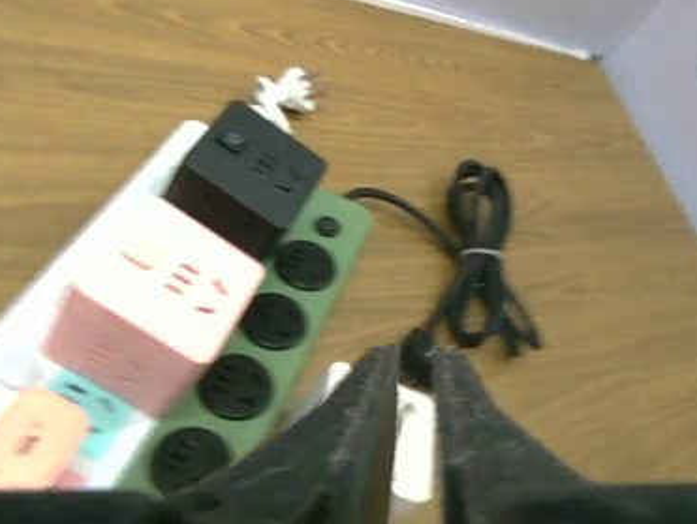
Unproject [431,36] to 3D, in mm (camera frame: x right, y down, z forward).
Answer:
(79, -212, 692)

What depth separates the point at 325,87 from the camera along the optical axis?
570mm

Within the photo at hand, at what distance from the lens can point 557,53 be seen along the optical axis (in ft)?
2.706

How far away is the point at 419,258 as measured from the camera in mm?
522

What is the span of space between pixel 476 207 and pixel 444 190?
0.137 feet

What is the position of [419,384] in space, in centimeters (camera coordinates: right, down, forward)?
(4.2, 7.1, 42.7)

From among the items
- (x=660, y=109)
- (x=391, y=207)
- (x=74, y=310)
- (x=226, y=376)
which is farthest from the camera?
(x=660, y=109)

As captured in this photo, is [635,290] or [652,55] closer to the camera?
[635,290]

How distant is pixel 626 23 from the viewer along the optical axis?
0.846 meters

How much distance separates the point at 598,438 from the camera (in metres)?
0.090

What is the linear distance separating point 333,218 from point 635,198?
425mm

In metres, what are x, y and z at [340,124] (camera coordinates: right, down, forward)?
(-0.004, -0.102, 0.556)

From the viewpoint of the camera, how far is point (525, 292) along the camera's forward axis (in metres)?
0.562

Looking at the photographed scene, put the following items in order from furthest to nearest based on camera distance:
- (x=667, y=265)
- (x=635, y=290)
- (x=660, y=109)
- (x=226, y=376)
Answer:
(x=660, y=109) > (x=667, y=265) > (x=635, y=290) > (x=226, y=376)

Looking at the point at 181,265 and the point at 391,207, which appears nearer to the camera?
the point at 181,265

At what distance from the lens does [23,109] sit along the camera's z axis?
0.424 m

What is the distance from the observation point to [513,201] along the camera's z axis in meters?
0.621

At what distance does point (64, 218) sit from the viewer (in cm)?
40.1

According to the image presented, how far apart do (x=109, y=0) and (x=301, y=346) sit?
275 mm

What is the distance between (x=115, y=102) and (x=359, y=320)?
195mm

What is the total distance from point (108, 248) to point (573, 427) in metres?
0.241

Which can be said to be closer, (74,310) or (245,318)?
(74,310)

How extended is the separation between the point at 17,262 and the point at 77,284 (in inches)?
4.20
